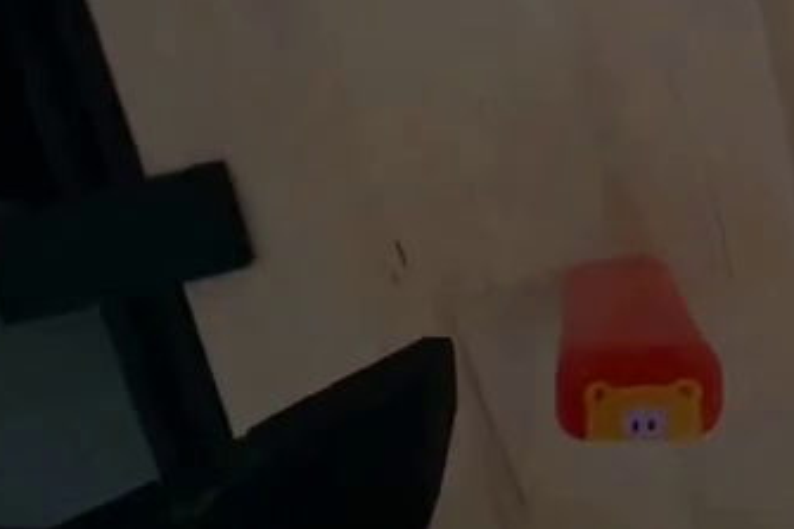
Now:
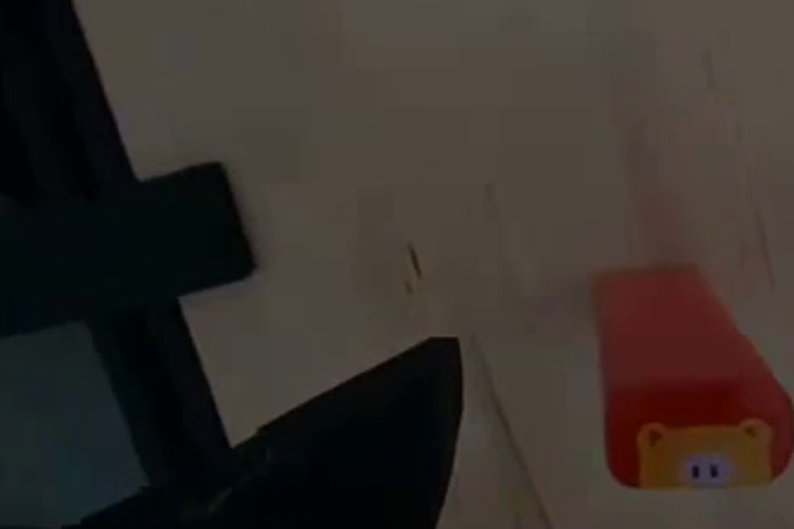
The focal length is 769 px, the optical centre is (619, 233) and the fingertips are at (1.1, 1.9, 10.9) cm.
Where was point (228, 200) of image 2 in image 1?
[231, 196]
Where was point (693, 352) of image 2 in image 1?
[640, 323]
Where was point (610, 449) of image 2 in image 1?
[560, 406]
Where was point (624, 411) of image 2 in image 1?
[573, 372]
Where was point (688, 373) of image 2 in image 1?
[632, 340]
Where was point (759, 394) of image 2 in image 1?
[693, 358]
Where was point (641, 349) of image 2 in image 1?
[594, 321]
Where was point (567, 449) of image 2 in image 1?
[542, 432]
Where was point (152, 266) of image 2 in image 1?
[158, 256]
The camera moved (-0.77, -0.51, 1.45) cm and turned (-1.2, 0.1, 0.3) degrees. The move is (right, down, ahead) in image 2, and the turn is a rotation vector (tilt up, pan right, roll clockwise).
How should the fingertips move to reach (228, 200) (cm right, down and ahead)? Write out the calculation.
Match in image 1: (231, 196)
Lens distortion: small
With the camera's turn undone = (231, 196) rotated by (1.2, -0.1, -0.3) degrees = (229, 182)
Parallax in y = 182 - 200 = -18 px
Pixels from centre = 182 - 233 = -51 px
Depth = (focal length * move down - pixels from centre * move ahead) / parallax = (769 * (-0.51) - (-51) * 1.45) / (-18) = (-392.19 - (-73.95)) / (-18) = -318.24 / (-18) = 17.7 cm
Right of the camera = (x - centre x) * depth / focal length = (228 - 619) * 17.7 / 769 = -9.0 cm
Down from the camera = (y - centre y) * depth / focal length = (200 - 233) * 17.7 / 769 = -0.8 cm
Offset = (right, down, depth) - fingertips = (-9.0, -0.8, 17.7) - (1.1, 1.9, 10.9) = (-10.1, -2.7, 6.8) cm
Would the fingertips close on that exact spot? no
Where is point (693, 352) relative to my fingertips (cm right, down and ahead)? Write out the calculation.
Match in image 1: (640, 323)
Lens distortion: small
With the camera's turn undone = (640, 323) rotated by (1.2, -0.1, -0.3) degrees = (639, 307)
Parallax in x = 639 - 693 = -54 px
Pixels from centre = 639 - 619 = 20 px
Depth = (focal length * move right - pixels from centre * move ahead) / parallax = (769 * (-0.77) - 20 * 1.45) / (-54) = (-592.13 - 29) / (-54) = -621.13 / (-54) = 11.5 cm
Right of the camera = (x - centre x) * depth / focal length = (693 - 619) * 11.5 / 769 = 1.1 cm
Down from the camera = (y - centre y) * depth / focal length = (352 - 233) * 11.5 / 769 = 1.8 cm
Offset = (right, down, depth) - fingertips = (1.1, 1.8, 11.5) - (1.1, 1.9, 10.9) = (0.0, -0.1, 0.6) cm
Would the fingertips close on that exact spot? maybe
